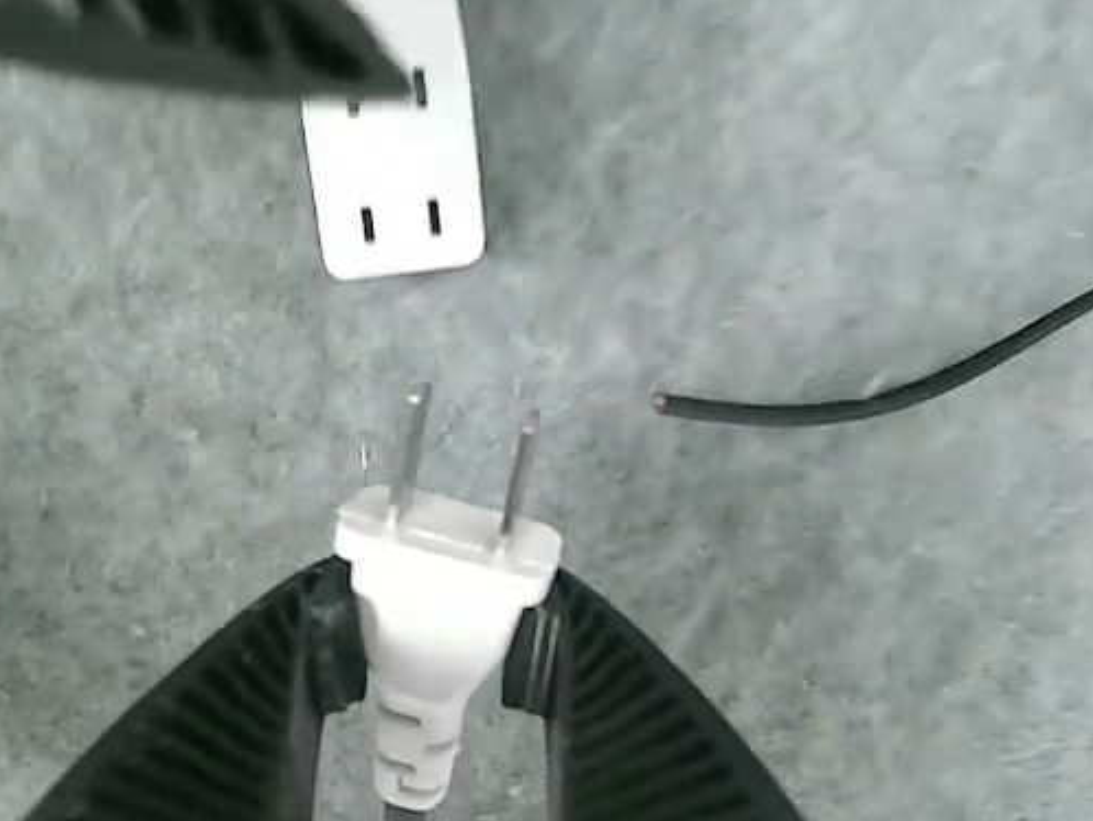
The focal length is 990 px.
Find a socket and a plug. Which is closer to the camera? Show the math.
Socket: pixel (396, 181), depth ~ 19.4 cm
Plug: pixel (426, 576), depth ~ 12.0 cm
Compare the depths: 12.0 < 19.4
Closer to the camera: plug
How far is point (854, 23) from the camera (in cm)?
20.8
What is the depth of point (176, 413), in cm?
21.6
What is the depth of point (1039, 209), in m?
0.23
